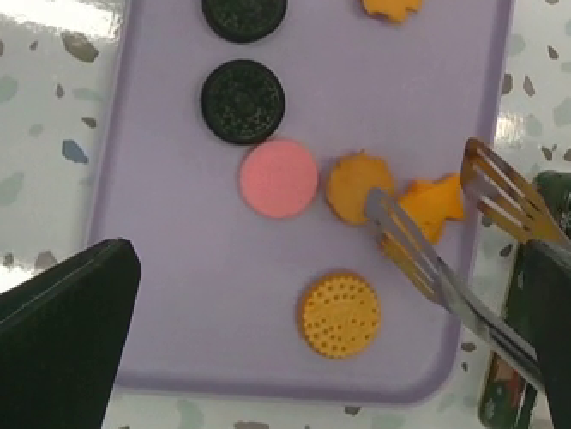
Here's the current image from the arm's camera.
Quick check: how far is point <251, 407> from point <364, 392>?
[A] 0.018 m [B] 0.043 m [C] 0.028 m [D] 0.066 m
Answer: [D]
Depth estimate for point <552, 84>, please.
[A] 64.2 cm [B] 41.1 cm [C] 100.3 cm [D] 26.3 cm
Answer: [B]
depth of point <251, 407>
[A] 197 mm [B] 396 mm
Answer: [B]
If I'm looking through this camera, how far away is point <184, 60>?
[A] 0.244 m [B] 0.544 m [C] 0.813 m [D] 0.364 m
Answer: [D]
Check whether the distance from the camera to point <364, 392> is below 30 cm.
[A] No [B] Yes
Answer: [A]
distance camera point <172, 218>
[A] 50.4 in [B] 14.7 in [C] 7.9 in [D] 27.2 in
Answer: [B]
